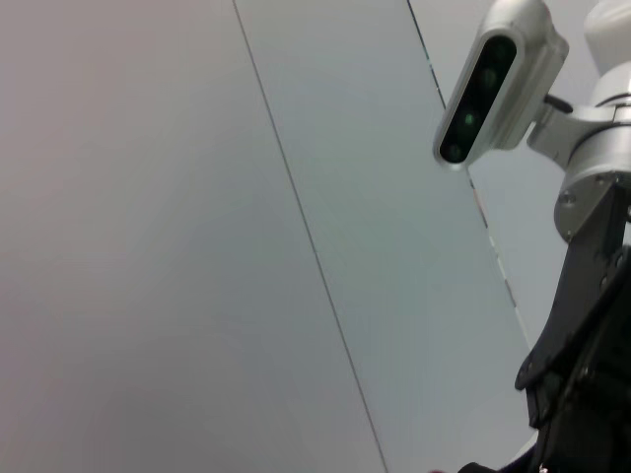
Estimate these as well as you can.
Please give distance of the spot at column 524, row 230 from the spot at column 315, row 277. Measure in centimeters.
42.2
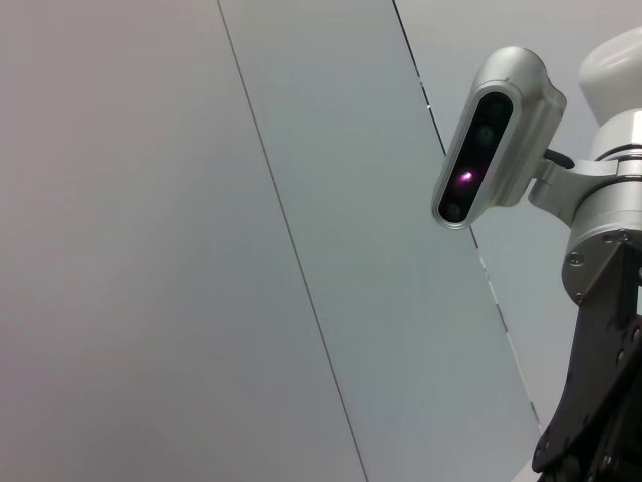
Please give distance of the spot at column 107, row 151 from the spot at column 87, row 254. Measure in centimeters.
9.8
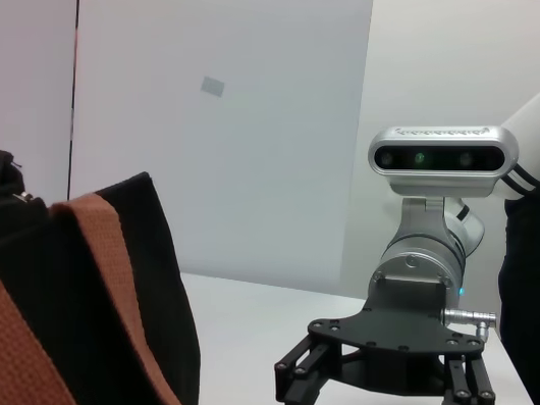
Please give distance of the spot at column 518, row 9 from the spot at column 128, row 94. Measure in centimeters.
120.8
